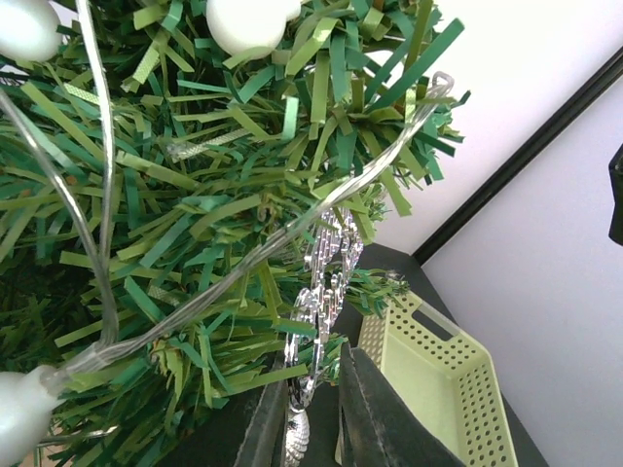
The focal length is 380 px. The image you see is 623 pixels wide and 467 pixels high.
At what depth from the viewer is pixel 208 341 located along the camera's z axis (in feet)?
0.212

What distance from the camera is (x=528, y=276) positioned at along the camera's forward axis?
0.801m

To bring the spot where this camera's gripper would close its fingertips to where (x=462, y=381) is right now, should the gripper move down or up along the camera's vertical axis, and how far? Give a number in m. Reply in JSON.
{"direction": "down", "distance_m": 0.209}

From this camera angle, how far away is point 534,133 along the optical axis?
828mm

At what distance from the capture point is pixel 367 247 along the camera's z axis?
2.897 ft

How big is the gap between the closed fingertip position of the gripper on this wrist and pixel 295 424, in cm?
11.1

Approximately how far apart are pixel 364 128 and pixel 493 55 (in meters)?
0.730

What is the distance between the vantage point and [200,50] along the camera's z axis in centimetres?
7.8

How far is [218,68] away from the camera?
79 mm

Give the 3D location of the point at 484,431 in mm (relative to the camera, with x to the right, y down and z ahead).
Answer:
(237, 271, 523)

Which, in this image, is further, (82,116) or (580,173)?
(580,173)

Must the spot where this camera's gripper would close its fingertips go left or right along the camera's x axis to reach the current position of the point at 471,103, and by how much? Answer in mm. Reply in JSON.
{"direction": "right", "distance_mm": 301}

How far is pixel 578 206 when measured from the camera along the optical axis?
75.7 centimetres

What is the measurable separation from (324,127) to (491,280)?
2.961 feet

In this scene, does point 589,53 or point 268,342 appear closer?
point 268,342

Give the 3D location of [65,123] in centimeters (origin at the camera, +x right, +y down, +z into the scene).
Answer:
(-4.4, -2.0, 6.8)

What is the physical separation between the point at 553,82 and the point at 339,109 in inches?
34.09

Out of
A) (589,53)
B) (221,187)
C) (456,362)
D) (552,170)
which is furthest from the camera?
(552,170)

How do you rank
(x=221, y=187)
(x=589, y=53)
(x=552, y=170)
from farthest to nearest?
1. (x=552, y=170)
2. (x=589, y=53)
3. (x=221, y=187)

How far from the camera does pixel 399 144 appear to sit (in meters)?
0.062

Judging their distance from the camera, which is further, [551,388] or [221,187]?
[551,388]

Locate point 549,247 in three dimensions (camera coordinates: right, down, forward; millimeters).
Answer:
(489, 24, 783)

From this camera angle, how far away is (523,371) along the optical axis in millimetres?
762

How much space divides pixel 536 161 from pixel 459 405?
1.855ft

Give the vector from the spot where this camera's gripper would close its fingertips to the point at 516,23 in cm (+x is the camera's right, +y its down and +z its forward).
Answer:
(33.8, -38.7, 53.2)

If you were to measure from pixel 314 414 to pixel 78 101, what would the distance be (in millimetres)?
436

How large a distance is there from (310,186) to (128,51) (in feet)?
0.195
